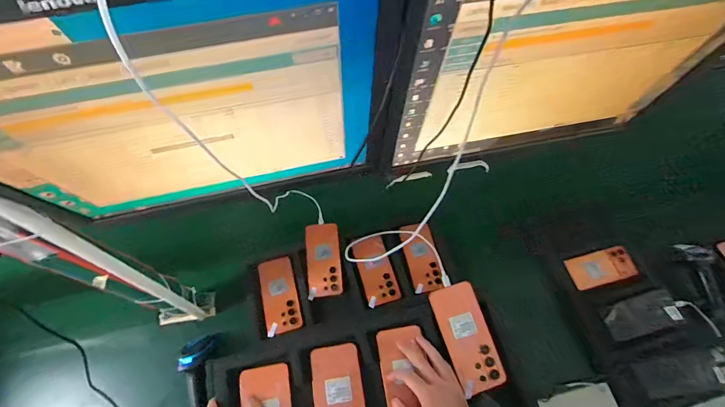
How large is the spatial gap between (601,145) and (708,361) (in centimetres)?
45.2

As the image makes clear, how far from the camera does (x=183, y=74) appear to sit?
0.229 metres

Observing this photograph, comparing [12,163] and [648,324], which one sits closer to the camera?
[12,163]

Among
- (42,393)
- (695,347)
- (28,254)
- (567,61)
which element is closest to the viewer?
(28,254)

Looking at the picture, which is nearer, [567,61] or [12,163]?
[12,163]

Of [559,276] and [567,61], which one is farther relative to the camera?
[559,276]

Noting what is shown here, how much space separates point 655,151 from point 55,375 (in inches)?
66.30

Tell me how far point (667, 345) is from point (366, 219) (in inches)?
25.88

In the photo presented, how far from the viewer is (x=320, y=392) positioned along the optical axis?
555 mm

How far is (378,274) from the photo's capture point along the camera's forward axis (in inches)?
32.34

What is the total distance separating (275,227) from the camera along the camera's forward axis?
85.4 centimetres

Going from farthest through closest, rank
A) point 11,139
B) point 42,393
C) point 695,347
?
point 42,393 > point 695,347 > point 11,139

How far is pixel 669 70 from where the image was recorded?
1.295ft

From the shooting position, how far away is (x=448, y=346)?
574mm

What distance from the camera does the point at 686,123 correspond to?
67.2cm

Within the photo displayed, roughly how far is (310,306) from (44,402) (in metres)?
0.913

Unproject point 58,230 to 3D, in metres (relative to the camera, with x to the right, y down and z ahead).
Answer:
(-0.366, 0.032, 0.425)

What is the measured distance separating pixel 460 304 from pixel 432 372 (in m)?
0.122

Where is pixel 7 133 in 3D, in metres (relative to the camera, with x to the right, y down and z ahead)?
(-0.268, -0.053, 0.266)

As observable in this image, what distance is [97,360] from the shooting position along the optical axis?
69.3cm

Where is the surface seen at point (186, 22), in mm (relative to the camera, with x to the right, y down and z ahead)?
(-103, -105, 205)

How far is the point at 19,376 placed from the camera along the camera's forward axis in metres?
0.986

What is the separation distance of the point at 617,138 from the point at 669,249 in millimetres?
263
